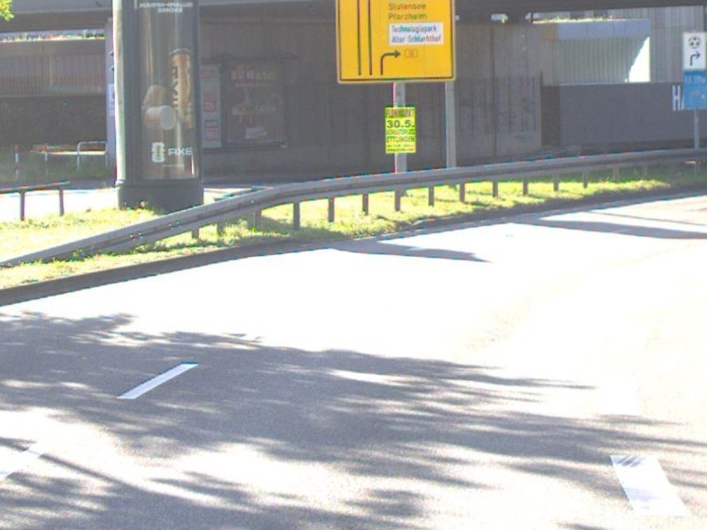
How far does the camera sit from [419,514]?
1476 cm

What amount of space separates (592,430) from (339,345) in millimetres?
7419

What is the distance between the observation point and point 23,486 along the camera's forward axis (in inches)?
611

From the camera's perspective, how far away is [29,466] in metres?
16.7

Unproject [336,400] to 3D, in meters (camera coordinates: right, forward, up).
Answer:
(-0.12, 21.31, -0.92)

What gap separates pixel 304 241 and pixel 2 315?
48.8ft

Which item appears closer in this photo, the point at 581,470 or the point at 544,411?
the point at 581,470

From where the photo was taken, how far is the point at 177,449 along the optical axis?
17.7 metres

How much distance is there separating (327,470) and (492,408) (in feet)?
14.7

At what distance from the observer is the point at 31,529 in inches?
544

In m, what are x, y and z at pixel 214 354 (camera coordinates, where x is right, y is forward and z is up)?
(-1.13, 25.24, -0.73)

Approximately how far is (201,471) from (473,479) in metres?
1.45

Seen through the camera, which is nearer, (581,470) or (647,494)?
(647,494)

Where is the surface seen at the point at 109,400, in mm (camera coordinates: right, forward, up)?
(-1642, 20803, -904)

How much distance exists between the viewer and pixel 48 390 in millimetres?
21384

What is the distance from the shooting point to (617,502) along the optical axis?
50.9ft

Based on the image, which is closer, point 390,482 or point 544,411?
point 390,482

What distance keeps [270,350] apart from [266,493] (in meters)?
10.2

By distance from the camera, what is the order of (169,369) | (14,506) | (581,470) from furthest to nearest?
(169,369) → (581,470) → (14,506)

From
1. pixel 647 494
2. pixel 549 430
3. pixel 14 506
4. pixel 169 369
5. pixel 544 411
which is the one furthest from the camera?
pixel 169 369

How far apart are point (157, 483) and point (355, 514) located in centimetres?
160

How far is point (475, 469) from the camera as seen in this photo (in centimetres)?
1715

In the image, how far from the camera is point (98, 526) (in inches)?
551
